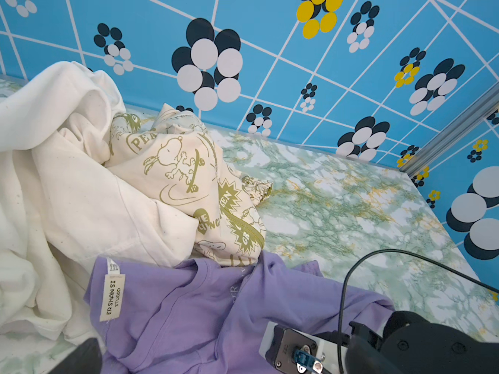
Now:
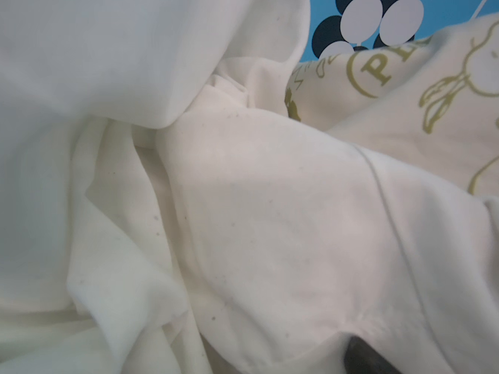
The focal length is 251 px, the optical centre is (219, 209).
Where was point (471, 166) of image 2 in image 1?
[159, 188]
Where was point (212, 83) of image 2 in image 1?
[63, 133]
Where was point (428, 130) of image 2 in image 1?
[146, 174]
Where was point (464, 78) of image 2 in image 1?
[157, 157]
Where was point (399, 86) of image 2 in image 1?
[141, 153]
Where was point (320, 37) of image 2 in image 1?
[177, 59]
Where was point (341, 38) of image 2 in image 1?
[192, 63]
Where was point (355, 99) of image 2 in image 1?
[129, 153]
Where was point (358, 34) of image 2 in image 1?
[203, 63]
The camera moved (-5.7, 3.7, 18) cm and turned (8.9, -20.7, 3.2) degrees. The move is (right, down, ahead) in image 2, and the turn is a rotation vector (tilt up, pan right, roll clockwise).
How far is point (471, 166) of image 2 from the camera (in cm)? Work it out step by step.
Match in image 1: (159, 188)
Lens distortion: small
Corrected for the turn = (159, 188) rotated by (-8.9, 20.7, -3.2) degrees = (251, 228)
Parallax in x = 251 − 471 = -220 px
Pixels from centre = 251 − 219 = 32 px
Depth = (focal length × move right − pixels from centre × move ahead) ÷ parallax = (251 × (-5.7) − 32 × 18) ÷ (-220) = (-1430.7 − 576) ÷ (-220) = -2006.7 ÷ (-220) = 9.1 cm
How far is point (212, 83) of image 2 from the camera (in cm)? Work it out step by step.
Match in image 1: (63, 133)
Lens distortion: small, but non-square pixels can throw off triangulation
Depth by eye ≈ 12.4 cm
